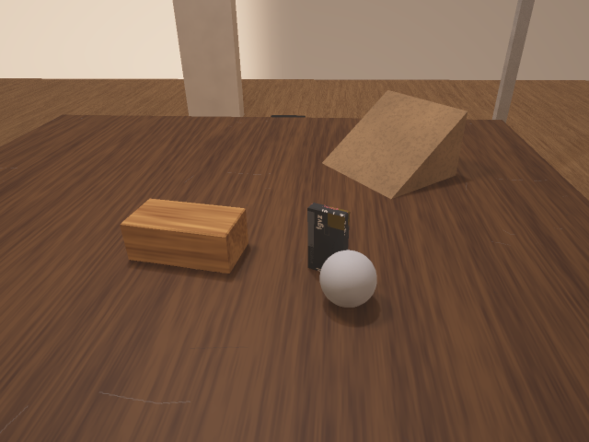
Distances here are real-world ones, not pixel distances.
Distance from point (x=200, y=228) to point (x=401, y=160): 23.4 cm
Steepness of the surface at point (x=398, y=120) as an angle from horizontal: 36 degrees
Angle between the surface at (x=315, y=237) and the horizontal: 90 degrees
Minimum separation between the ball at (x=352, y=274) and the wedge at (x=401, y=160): 14.4 cm
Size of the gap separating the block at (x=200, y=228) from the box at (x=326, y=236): 5.6 cm
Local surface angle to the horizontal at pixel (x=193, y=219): 0 degrees
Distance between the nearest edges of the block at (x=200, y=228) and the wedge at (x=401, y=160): 15.5 cm
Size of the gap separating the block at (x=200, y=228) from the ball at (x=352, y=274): 7.2 cm
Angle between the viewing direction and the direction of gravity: 60 degrees
